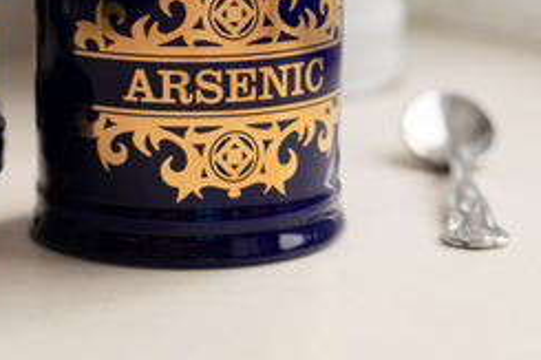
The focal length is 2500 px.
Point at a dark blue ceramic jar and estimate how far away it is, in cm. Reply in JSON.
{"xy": [188, 82], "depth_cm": 71.9}
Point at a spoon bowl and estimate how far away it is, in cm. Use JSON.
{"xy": [444, 129], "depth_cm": 84.9}
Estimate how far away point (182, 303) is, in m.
0.703
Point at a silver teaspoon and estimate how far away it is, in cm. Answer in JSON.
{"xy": [455, 153], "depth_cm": 83.6}
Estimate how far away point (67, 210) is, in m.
0.739
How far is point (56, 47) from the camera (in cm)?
73.6
